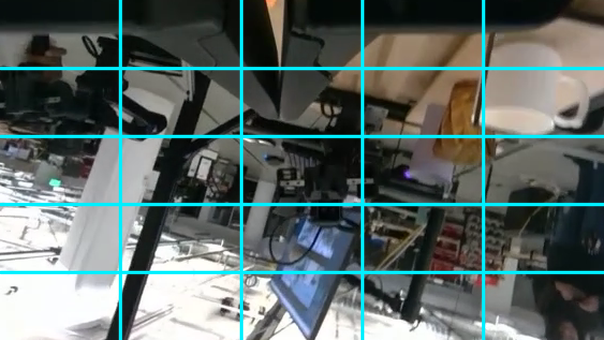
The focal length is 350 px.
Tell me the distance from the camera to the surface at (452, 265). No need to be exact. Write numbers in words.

four hundred sixty-four centimetres

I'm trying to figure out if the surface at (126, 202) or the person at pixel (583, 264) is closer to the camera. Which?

the person at pixel (583, 264)

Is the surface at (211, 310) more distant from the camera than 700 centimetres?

no

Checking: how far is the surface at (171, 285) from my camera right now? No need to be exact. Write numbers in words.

four hundred seventy-eight centimetres

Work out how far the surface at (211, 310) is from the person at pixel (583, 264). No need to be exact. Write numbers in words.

four hundred sixteen centimetres

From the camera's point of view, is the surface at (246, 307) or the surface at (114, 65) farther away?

the surface at (246, 307)

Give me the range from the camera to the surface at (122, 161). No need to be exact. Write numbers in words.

four hundred one centimetres

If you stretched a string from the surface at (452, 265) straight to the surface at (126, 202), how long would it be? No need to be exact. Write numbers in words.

four hundred twenty-one centimetres

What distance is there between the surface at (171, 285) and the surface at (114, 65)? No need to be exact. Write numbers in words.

four hundred fifty-two centimetres

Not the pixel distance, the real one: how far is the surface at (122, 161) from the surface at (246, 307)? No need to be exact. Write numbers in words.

two hundred fifty centimetres

